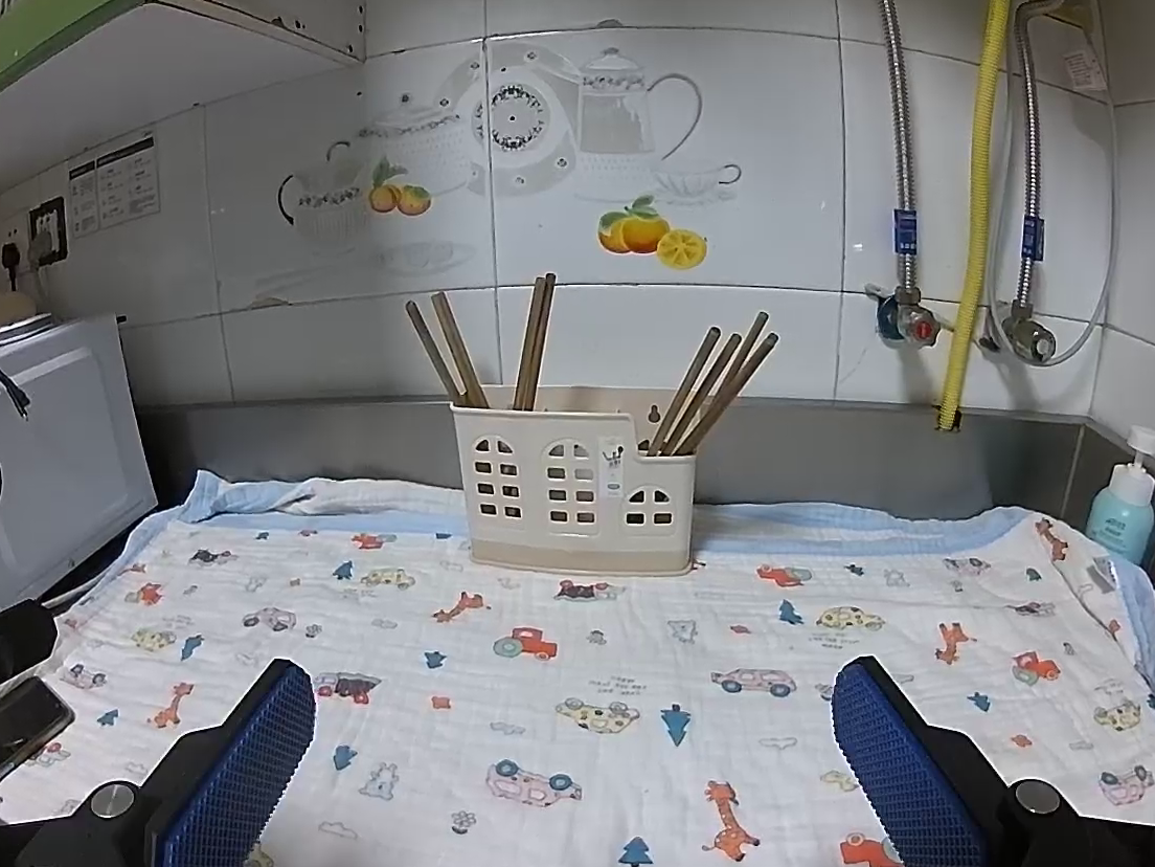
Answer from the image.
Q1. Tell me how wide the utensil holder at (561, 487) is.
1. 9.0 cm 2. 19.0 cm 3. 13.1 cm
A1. 2

